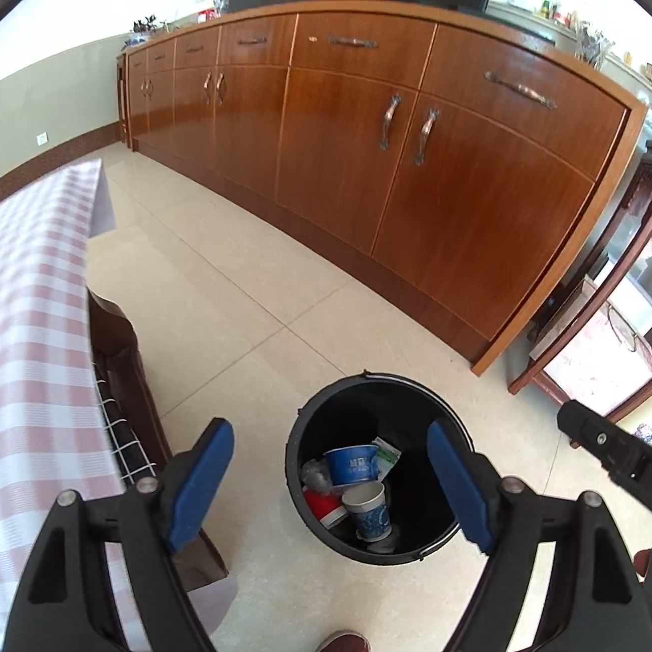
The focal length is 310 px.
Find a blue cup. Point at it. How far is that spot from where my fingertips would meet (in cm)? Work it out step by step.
Where the fingertips would meet: pixel (326, 421), depth ≈ 13.1 cm
Blue cup: pixel (351, 465), depth ≈ 41.0 cm
Ahead = object depth - fingertip depth = 41.0 - 13.1 = 27.9 cm
Right of the fingertips ≈ 3.5 cm
Down from the fingertips ≈ 14.1 cm
Distance = √(ahead² + right² + down²) = √(27.9² + 3.5² + 14.1²) = 31.5 cm
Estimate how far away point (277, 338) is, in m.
0.72
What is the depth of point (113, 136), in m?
1.58
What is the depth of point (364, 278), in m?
0.86
